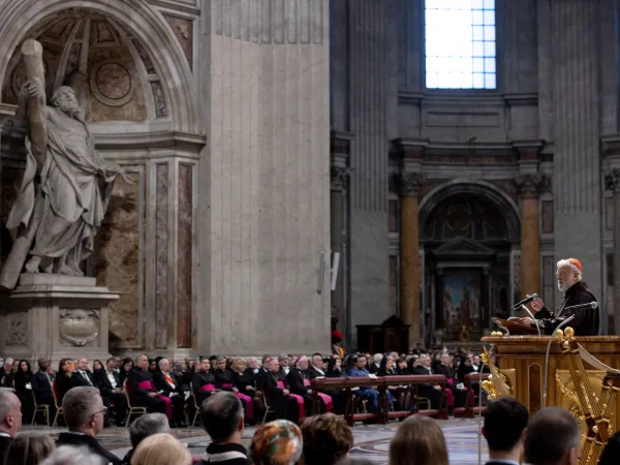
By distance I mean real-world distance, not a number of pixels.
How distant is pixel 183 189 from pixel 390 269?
1048cm

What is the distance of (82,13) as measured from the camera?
18.5 m

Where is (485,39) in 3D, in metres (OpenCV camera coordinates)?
(4.23, -4.65, 30.41)

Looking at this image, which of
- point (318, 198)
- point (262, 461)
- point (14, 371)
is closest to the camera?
point (262, 461)

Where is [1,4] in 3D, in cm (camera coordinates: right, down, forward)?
(-417, -308, 1697)

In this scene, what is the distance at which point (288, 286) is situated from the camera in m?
19.6

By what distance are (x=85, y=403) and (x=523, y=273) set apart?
23.9 metres

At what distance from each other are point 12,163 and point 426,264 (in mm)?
13664

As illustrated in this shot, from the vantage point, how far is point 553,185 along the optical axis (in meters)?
29.0

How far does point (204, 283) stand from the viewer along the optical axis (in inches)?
752

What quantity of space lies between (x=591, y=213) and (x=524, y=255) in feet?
5.85

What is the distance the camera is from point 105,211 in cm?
1890

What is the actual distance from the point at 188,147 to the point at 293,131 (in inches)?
68.1

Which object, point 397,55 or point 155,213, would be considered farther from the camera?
point 397,55

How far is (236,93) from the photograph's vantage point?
19414 mm

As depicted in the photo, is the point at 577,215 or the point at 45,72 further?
the point at 577,215

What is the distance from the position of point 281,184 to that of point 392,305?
9646 mm

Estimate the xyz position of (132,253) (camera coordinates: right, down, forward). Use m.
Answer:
(-2.73, 0.33, 19.40)

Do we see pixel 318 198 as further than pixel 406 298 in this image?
No

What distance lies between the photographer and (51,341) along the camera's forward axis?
57.1 ft

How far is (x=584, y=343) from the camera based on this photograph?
8.79 metres

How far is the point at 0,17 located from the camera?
16968 mm

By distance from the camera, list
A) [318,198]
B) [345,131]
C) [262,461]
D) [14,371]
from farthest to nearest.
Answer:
[345,131]
[318,198]
[14,371]
[262,461]
